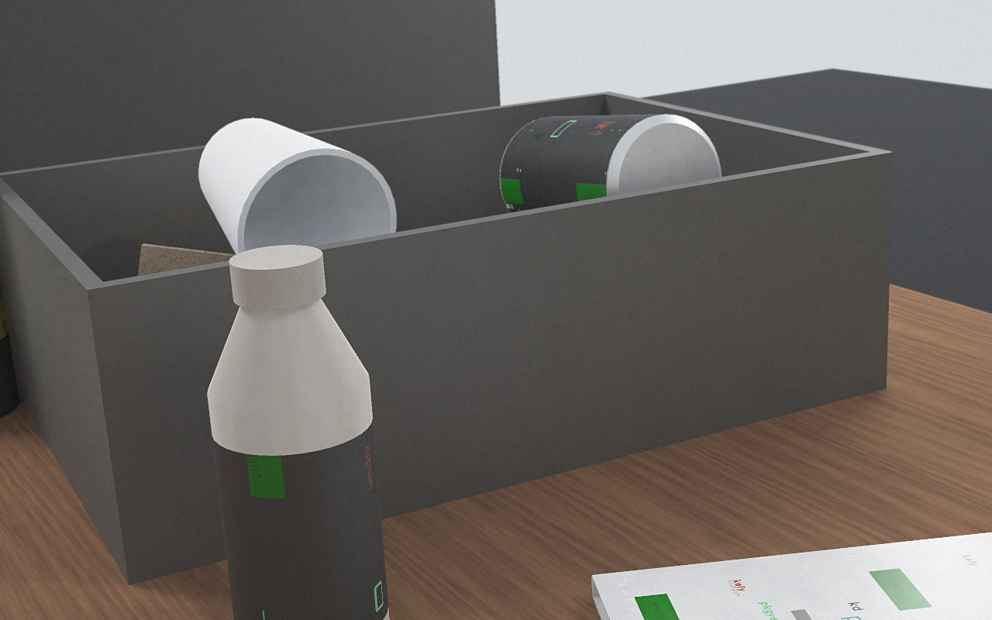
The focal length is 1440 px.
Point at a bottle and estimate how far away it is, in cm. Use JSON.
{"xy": [295, 450], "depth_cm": 45.7}
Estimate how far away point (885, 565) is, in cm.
52.5
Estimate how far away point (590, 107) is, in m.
0.90
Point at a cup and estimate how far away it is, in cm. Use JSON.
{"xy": [294, 192], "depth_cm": 73.9}
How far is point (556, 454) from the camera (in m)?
0.64
